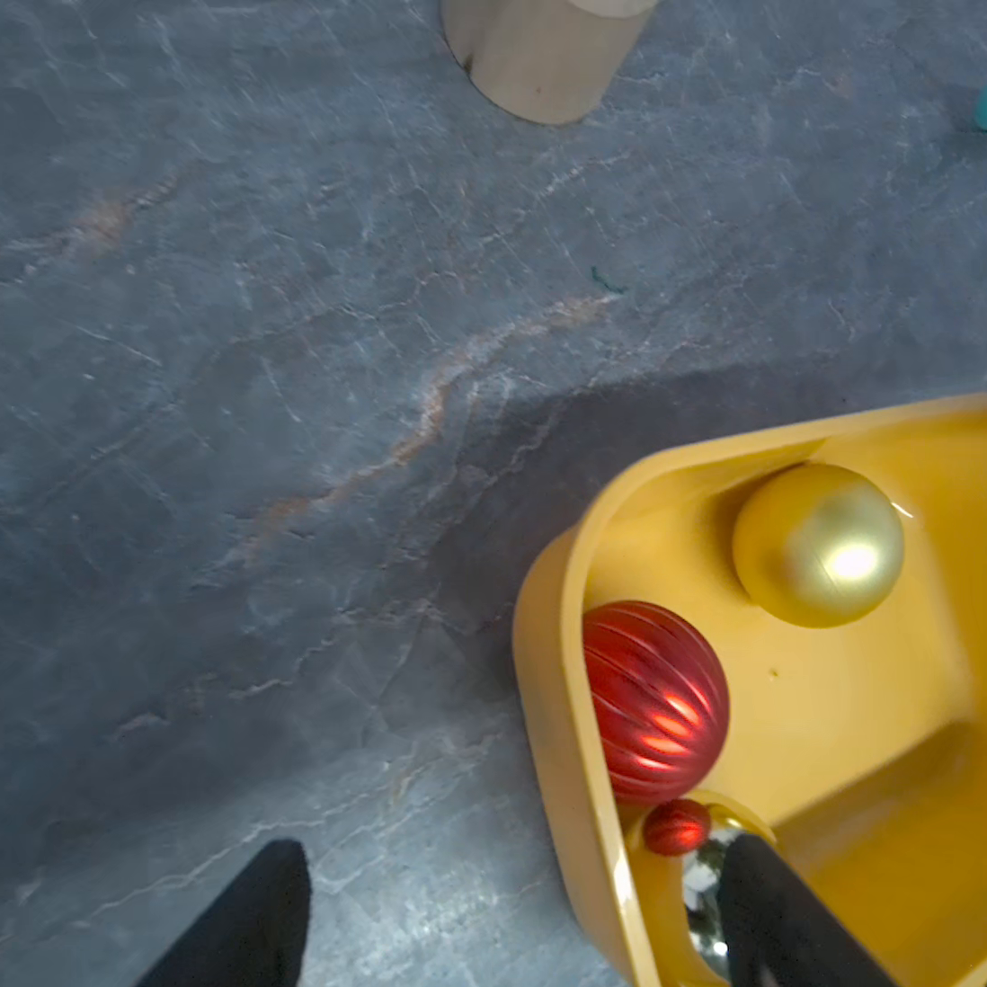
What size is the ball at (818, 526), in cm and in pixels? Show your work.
True size ≈ 5.5 cm
Edge pixels: (818, 464), (818, 626)
Size in pixels = 626 − 464 = 162 px
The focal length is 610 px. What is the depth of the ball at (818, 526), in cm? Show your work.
Depth = focal length × true size ÷ size in pixels = 610 × 5.5 ÷ 162 = 20.7 cm
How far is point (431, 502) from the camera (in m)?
0.209
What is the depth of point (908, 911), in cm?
20.5
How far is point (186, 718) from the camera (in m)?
0.172
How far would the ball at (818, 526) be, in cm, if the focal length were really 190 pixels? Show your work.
Depth = focal length × true size ÷ size in pixels = 190 × 5.5 ÷ 162 = 6.5 cm
